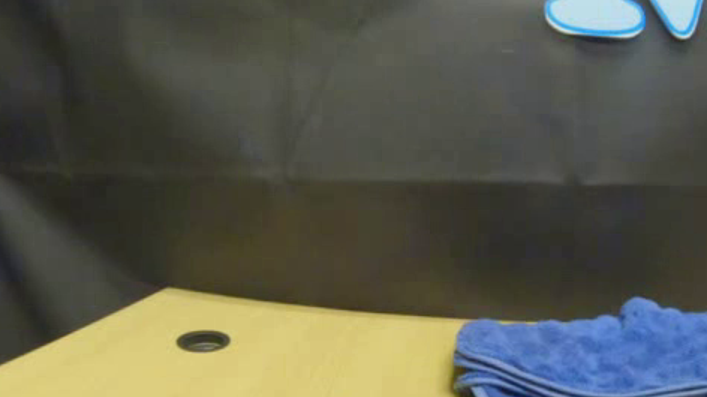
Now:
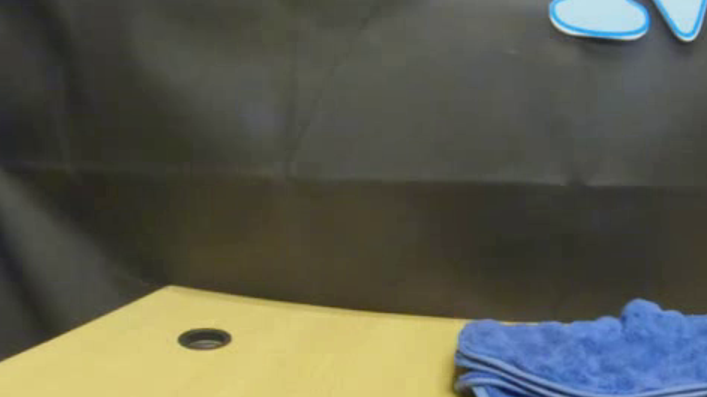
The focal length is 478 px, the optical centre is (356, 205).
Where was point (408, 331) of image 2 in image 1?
[406, 332]
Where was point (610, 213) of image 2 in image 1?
[607, 212]
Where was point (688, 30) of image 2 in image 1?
[683, 28]
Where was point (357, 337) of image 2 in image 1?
[356, 338]
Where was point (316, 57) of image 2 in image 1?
[312, 58]
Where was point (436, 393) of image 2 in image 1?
[435, 392]
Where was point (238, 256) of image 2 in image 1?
[237, 258]
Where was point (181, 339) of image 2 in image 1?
[181, 341]
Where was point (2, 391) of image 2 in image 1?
[2, 395]
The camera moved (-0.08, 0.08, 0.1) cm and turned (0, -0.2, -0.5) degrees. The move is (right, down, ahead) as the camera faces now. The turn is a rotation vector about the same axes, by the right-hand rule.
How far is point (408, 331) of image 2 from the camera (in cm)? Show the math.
Same point in image 1: (406, 332)
Lens distortion: too large to triangulate
Estimated depth: about 49.9 cm
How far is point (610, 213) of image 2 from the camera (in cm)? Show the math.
Same point in image 1: (607, 212)
Lens distortion: too large to triangulate
Estimated depth: about 47.8 cm
